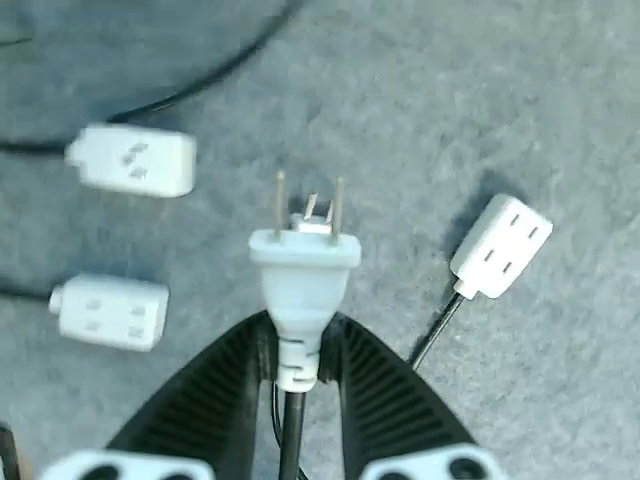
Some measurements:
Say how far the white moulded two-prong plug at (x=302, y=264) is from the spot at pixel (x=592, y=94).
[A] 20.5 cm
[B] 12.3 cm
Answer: [A] 20.5 cm
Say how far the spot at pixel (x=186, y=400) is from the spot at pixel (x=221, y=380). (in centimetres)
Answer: 0.9 cm
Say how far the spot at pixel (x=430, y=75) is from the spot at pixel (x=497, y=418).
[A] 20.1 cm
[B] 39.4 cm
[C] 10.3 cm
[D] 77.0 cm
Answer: [A] 20.1 cm
